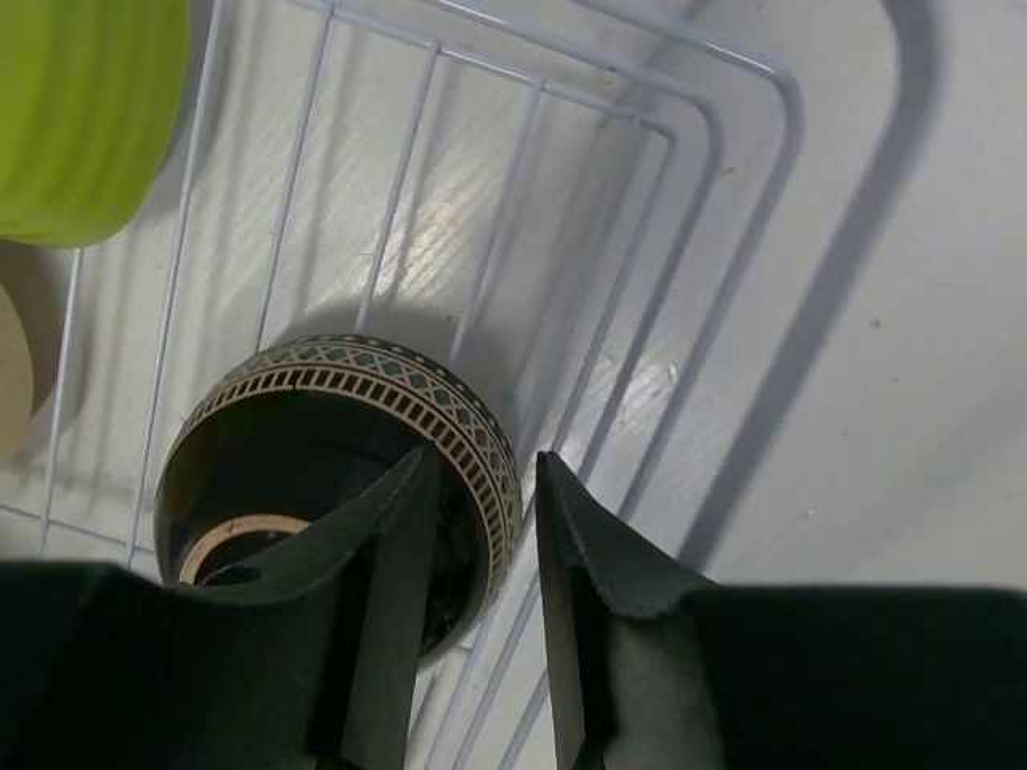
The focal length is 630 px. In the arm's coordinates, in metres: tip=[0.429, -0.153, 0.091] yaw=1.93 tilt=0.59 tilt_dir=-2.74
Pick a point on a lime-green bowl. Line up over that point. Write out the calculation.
Lime-green bowl: pixel (90, 68)
Where the gripper would land: (502, 376)
Offset right in the picture ≈ -0.089 m
Offset up in the picture ≈ 0.088 m
Picture right, in the arm's axes = (cos(yaw), sin(yaw)) = (cos(1.93), sin(1.93)) = (-0.352, 0.936)
Picture up, in the arm's axes = (-sin(yaw), cos(yaw)) = (-0.936, -0.352)
Move = offset right × picture right + offset up × picture up = -0.089 × (-0.352, 0.936) + 0.088 × (-0.936, -0.352) = (-0.051, -0.114) m
Goal = tip + move = (0.429, -0.153) + (-0.051, -0.114) = (0.378, -0.267) m
Length of the move = √((-0.051)² + (-0.114)²) = 0.125 m
Lined up to begin with (within 0.02 m)? 0.125 ≥ 0.02, so no
